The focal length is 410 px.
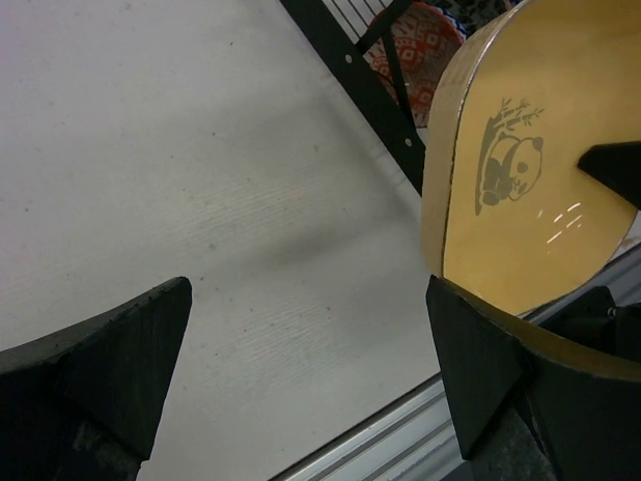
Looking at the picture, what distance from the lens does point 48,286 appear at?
31.9 cm

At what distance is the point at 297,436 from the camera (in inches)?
14.73

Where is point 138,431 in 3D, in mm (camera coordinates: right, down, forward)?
(-50, 53, 111)

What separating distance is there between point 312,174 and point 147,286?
0.19 metres

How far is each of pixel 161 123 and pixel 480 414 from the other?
35.8cm

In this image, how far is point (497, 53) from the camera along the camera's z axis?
185mm

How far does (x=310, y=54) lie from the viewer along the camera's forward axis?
1.407 feet

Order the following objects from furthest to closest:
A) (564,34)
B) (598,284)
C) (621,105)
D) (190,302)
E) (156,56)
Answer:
(598,284)
(156,56)
(621,105)
(564,34)
(190,302)

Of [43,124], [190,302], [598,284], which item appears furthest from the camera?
[598,284]

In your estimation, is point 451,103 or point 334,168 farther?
point 334,168

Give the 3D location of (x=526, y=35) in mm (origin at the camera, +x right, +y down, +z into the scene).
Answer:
(94, -94, 181)

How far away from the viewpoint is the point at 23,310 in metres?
0.31

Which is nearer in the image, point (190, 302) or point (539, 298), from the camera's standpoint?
point (190, 302)

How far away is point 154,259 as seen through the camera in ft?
1.15

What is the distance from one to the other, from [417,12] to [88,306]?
380mm

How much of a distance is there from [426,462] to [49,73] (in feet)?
1.68

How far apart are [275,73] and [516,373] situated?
397 mm

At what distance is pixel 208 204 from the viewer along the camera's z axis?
37.2 centimetres

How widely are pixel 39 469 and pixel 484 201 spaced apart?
0.706ft

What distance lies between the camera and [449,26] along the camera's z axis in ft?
1.16

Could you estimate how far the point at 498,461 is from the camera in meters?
0.08

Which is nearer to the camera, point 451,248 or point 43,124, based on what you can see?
point 451,248

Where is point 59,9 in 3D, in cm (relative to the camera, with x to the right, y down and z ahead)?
(-22.4, -19.8, 34.7)
